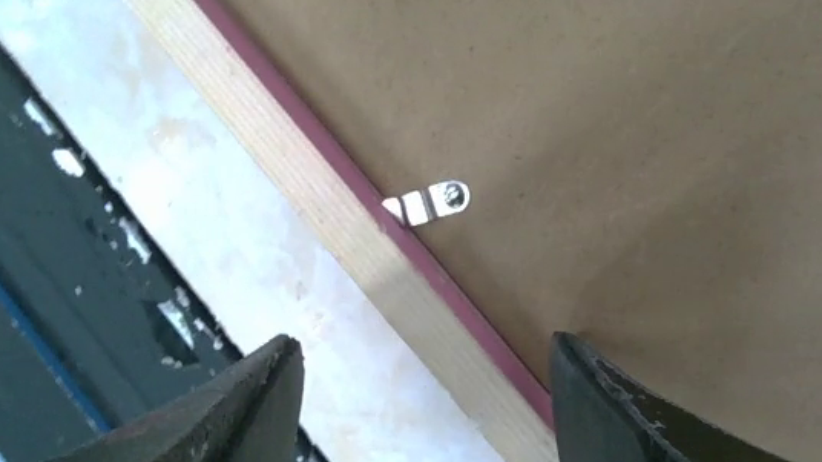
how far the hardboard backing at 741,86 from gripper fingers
8.7cm
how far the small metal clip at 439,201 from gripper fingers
3.6cm
